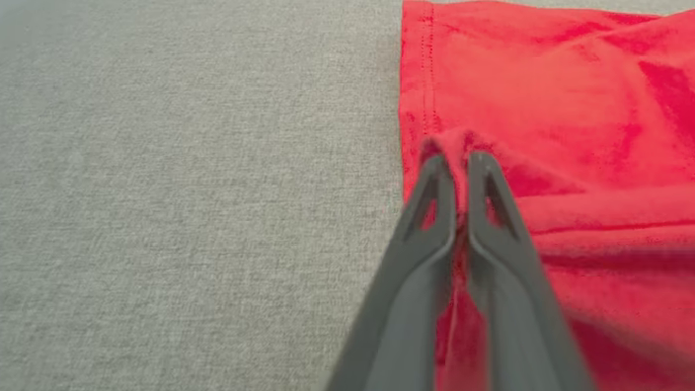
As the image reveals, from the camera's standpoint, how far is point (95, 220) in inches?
8.74

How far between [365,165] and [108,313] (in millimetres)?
111

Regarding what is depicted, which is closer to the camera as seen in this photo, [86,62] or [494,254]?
[494,254]

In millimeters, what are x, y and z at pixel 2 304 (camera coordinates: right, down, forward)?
(-124, 39, 202)

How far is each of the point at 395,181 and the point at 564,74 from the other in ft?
0.377

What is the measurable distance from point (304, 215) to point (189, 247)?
0.148 ft

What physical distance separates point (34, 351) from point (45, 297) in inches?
0.82

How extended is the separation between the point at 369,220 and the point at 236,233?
53mm

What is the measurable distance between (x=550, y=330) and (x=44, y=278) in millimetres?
200

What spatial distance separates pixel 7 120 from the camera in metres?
0.282

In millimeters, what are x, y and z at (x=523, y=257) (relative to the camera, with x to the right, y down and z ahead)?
(28, 10, 75)

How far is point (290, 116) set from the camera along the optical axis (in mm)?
251

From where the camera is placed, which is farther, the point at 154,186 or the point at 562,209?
the point at 154,186

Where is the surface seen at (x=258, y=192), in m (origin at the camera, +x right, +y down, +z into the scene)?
(-0.037, -0.002, 0.219)

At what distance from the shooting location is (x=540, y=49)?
258mm

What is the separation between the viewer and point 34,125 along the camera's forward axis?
10.84 inches

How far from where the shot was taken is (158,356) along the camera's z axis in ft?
0.590

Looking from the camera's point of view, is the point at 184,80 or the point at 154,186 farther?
the point at 184,80

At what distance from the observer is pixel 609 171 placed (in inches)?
7.67

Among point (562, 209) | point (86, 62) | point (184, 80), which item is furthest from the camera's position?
point (86, 62)

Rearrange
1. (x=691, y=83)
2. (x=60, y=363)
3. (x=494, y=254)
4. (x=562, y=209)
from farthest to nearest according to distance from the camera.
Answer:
(x=691, y=83) > (x=60, y=363) > (x=562, y=209) > (x=494, y=254)

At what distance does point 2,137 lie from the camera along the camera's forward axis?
0.894 ft

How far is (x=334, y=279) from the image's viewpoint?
0.187 m
